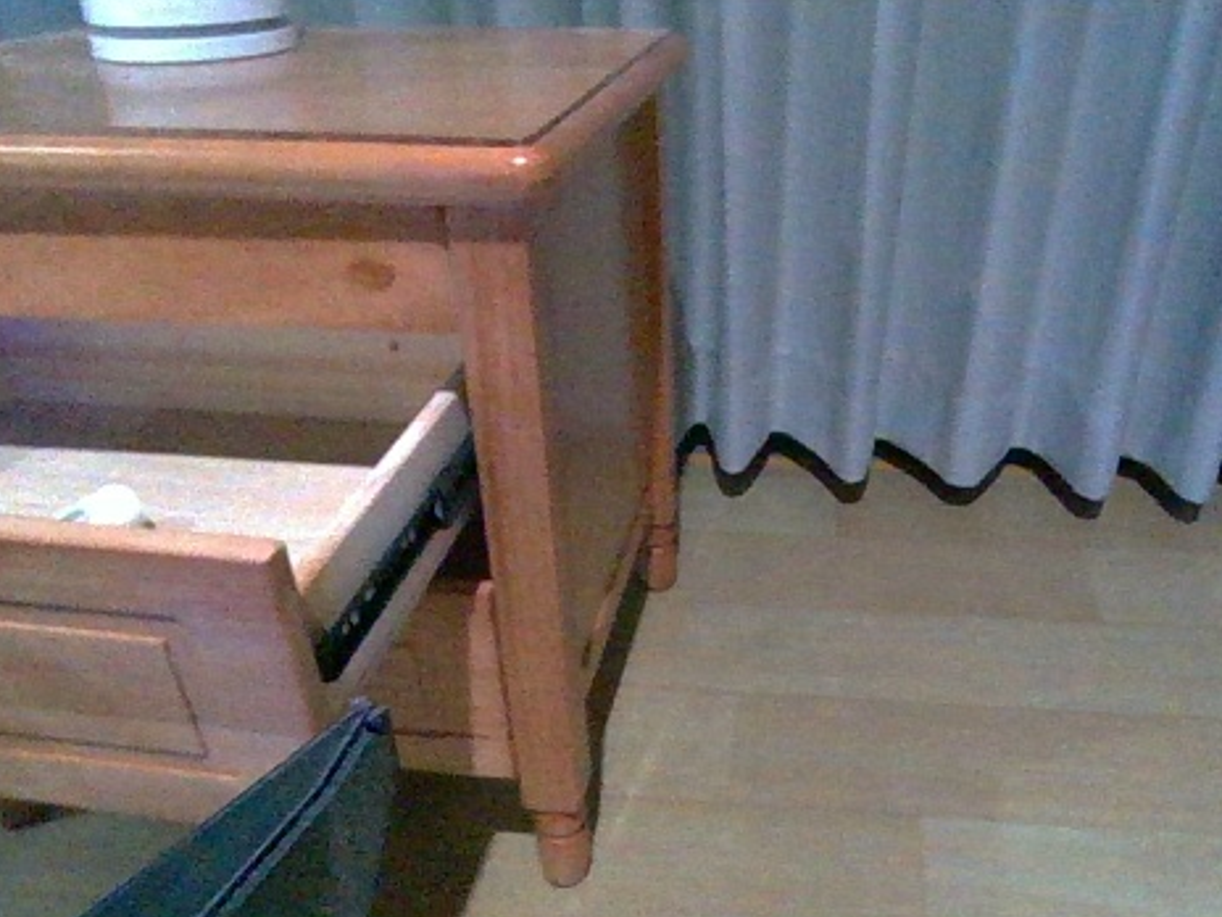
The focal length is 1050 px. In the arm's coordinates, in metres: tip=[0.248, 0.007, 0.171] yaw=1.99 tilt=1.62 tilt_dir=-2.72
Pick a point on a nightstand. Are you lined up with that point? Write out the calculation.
Nightstand: at (522, 156)
Where the gripper would land if lowered straight down: below the image
Gap right in the image: about -0.096 m
Gap up in the image: about 0.372 m
Image right, in the arm's axes = (cos(yaw), sin(yaw)) = (cos(1.99), sin(1.99)) = (-0.407, 0.913)
Image up, in the arm's axes = (-sin(yaw), cos(yaw)) = (-0.913, -0.407)
Move = gap right * image right + gap up * image up = -0.096 * (-0.407, 0.913) + 0.372 * (-0.913, -0.407) = (-0.301, -0.239) m
Goal = tip + move = (0.248, 0.007) + (-0.301, -0.239) = (-0.053, -0.232) m
Length of the move = sqrt((-0.301)^2 + (-0.239)^2) = 0.384 m
Lined up (within 0.02 m)? 0.384 >= 0.02, so no
